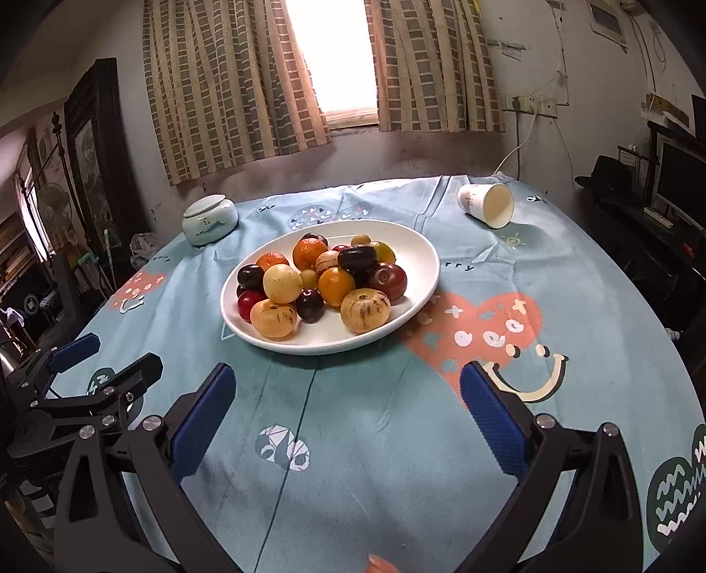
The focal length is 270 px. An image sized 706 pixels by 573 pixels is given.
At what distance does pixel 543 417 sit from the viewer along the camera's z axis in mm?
62

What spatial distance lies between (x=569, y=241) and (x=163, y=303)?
625 mm

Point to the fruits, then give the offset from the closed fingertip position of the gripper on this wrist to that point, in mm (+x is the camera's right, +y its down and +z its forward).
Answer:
(318, 282), offset (-33, -42, 151)

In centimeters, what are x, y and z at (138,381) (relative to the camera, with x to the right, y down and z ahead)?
(-11.7, 5.2, 11.0)

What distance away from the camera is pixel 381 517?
12.2 cm

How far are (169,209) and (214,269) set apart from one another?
126.1 cm

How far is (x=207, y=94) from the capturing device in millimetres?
886

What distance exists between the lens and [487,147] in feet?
2.896

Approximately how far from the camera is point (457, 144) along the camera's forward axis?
0.914 m

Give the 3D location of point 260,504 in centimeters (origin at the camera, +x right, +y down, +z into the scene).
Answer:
(-6.2, 15.0, 13.6)

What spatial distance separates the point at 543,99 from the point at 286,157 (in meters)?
1.158

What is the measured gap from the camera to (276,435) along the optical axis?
0.184m

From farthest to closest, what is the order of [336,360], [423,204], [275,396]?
1. [423,204]
2. [336,360]
3. [275,396]

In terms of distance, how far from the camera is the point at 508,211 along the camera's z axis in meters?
0.376

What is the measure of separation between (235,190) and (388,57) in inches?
36.01

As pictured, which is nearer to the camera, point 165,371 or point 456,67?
point 165,371

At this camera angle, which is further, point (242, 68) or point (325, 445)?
point (242, 68)

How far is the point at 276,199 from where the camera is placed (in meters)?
0.670

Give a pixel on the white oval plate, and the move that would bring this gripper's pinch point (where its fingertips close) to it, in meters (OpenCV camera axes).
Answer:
(424, 251), offset (0.088, -0.080, 0.185)
